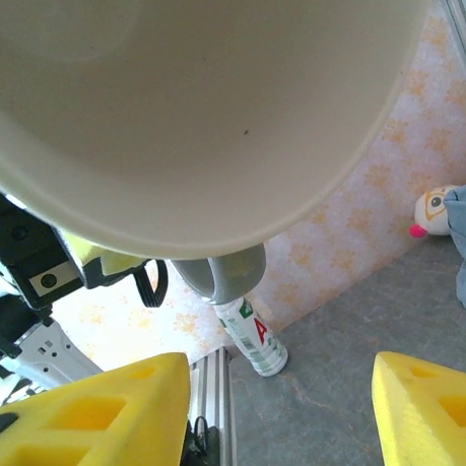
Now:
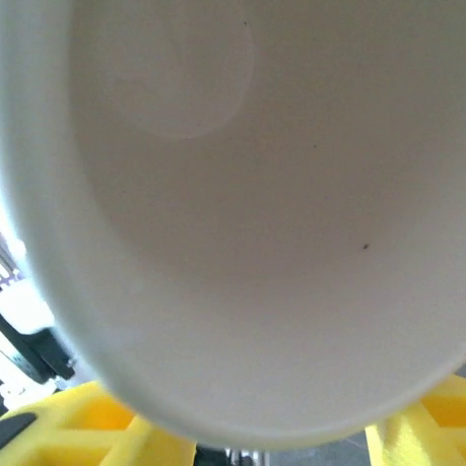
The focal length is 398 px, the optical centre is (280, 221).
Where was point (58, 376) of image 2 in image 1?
[4, 356]
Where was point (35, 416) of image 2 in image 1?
on the gripper
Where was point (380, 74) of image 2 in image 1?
out of view
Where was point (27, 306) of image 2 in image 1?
out of view
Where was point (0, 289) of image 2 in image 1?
out of view
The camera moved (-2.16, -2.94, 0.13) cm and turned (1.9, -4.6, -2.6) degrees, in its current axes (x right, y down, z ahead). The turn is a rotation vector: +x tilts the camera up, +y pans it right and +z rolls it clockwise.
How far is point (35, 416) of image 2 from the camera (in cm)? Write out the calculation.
Match in image 1: it moves with the camera, so can't triangulate
Depth ≈ 6.2 cm
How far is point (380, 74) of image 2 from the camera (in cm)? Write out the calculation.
Match in image 1: out of view, so can't triangulate
Depth ≈ 9.5 cm
